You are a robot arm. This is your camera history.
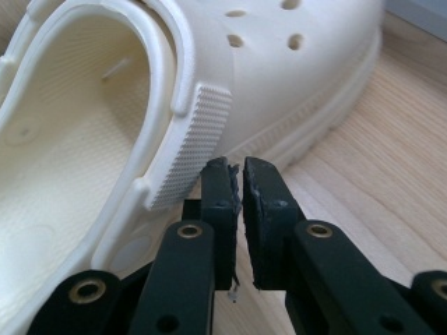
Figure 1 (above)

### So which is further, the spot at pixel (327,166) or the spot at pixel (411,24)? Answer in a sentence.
I think the spot at pixel (411,24).

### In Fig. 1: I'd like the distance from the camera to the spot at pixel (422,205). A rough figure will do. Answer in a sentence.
It's roughly 15 cm from the lens.

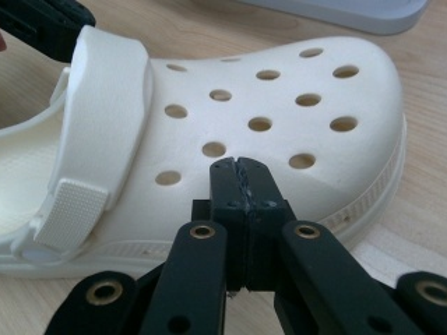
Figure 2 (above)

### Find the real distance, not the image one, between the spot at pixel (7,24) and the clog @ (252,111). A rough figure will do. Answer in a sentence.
My estimate is 13 cm.

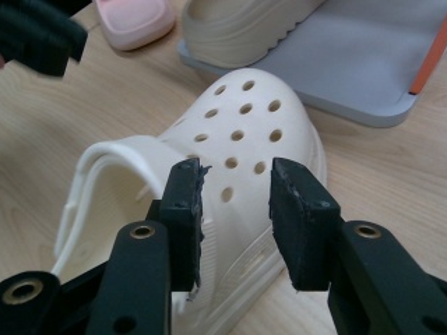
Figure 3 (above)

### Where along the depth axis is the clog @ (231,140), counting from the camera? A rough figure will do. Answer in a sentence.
Its depth is about 17 cm.

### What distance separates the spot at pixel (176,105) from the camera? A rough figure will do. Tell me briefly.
Looks like 30 cm.

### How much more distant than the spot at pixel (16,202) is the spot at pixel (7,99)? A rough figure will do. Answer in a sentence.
It's 10 cm farther away.

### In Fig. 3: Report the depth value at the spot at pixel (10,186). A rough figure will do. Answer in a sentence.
The spot at pixel (10,186) sits about 29 cm away.

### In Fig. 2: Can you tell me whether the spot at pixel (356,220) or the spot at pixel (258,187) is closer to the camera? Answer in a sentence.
That's the spot at pixel (258,187).

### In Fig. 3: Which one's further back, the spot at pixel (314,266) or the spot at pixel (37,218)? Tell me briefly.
Farther: the spot at pixel (37,218)

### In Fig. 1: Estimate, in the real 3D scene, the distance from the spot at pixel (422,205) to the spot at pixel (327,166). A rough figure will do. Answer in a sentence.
The distance is about 5 cm.

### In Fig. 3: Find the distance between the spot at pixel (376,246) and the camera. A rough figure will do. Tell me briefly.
Roughly 7 cm from the viewpoint.

